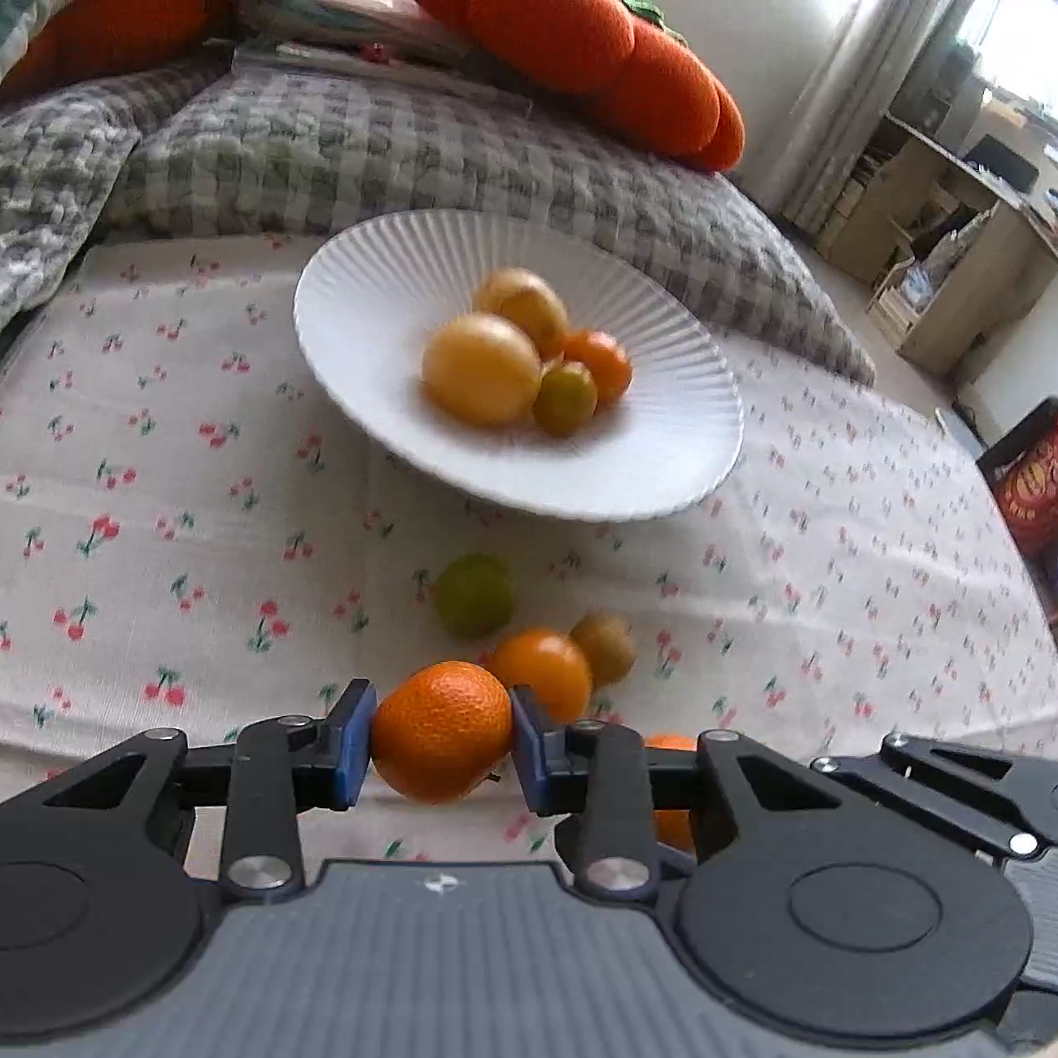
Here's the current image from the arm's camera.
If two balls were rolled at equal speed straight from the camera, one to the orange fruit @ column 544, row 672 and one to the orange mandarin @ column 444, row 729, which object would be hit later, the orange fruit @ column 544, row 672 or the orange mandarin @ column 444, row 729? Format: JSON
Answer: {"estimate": "the orange fruit"}
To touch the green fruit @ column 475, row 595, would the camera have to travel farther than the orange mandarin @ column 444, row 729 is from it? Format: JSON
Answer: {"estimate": "yes"}
